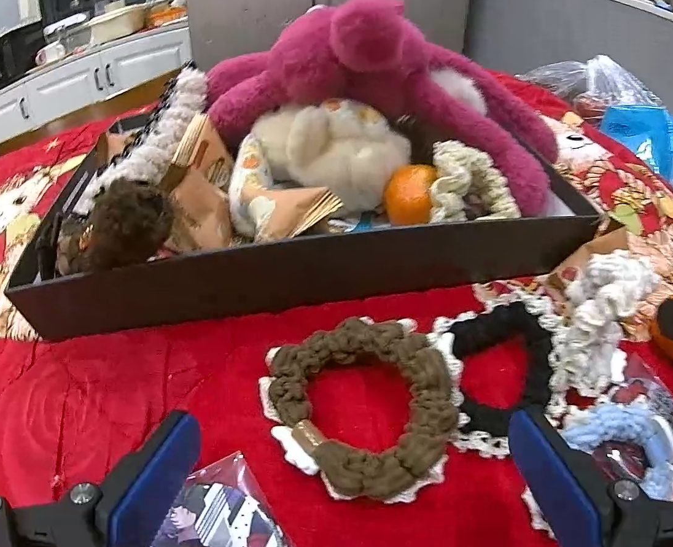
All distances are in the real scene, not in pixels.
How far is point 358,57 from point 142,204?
0.337 ft

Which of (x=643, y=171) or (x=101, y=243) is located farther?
(x=643, y=171)

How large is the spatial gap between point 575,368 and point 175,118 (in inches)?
10.02

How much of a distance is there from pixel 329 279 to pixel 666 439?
6.21 inches

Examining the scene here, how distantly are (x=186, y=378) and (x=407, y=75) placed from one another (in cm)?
18.1

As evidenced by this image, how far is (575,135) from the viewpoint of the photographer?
293mm

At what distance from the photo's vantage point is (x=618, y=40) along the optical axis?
528 millimetres

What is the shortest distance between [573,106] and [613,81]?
0.09m

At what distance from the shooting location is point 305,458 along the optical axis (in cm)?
11.3

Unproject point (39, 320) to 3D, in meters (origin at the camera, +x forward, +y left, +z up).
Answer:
(0.146, 0.150, -0.020)

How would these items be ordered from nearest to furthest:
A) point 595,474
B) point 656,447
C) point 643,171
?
1. point 595,474
2. point 656,447
3. point 643,171

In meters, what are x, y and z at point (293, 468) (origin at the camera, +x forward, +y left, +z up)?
(0.119, 0.016, -0.068)

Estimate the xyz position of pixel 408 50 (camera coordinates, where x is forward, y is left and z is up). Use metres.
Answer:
(0.168, -0.035, 0.115)

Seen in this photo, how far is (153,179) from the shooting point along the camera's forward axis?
0.20 meters

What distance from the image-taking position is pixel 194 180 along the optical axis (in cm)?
16.5

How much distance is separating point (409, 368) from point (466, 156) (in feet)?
0.35

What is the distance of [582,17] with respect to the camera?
60.5 centimetres

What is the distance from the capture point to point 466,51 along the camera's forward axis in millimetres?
1141

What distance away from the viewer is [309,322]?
0.17 m

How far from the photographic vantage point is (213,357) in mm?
153

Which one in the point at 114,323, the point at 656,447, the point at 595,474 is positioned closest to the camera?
the point at 595,474

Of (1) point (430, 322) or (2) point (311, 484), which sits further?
(1) point (430, 322)

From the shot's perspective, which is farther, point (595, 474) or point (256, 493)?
point (256, 493)
